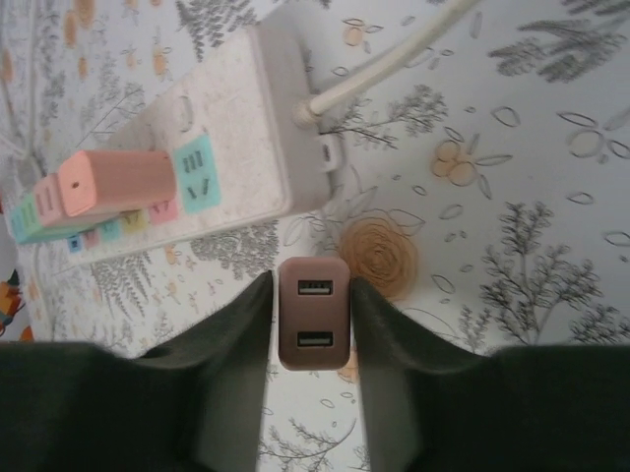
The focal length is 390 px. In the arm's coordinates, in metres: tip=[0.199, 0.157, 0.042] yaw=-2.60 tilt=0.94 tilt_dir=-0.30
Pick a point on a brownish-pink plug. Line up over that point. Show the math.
Brownish-pink plug: at (313, 312)
Spot straight below the gripper: (361, 266)
Offset right in the picture ~ 0.013 m (measured parallel to the ground, though from here the point appears left of the landing spot)
Offset up in the picture ~ -0.004 m
Picture right, in the arm's axes = (cos(yaw), sin(yaw)) = (cos(-2.60), sin(-2.60)) = (-0.857, -0.516)
Picture up, in the arm's axes = (-sin(yaw), cos(yaw)) = (0.516, -0.857)
Move = offset right * picture right + offset up * picture up = 0.013 * (-0.857, -0.516) + (-0.004) * (0.516, -0.857) = (-0.013, -0.003) m
New position = tip + move = (0.199, 0.157) + (-0.013, -0.003) = (0.186, 0.154) m
Length of the move = sqrt((-0.013)**2 + (-0.003)**2) = 0.013 m
Lined up before the move (within 0.02 m)? 0.013 < 0.02, so yes
